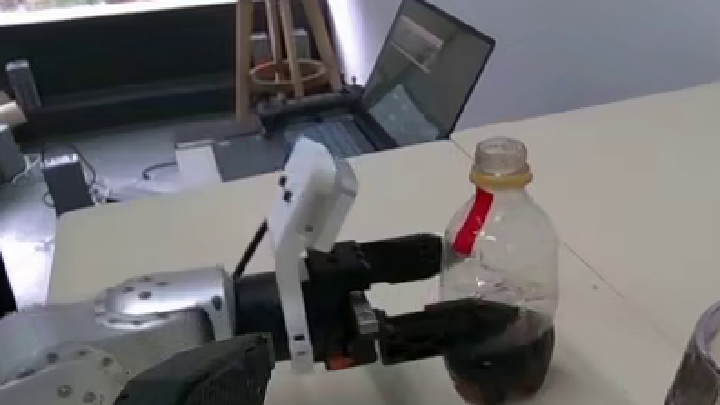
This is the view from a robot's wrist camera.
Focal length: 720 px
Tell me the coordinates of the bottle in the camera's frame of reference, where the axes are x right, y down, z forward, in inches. (1.3, -1.0, 15.4)
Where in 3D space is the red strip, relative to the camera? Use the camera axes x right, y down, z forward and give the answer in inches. (1.0, -1.9, 15.4)
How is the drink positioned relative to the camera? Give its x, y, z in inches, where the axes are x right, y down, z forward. (1.4, 1.8, 16.2)
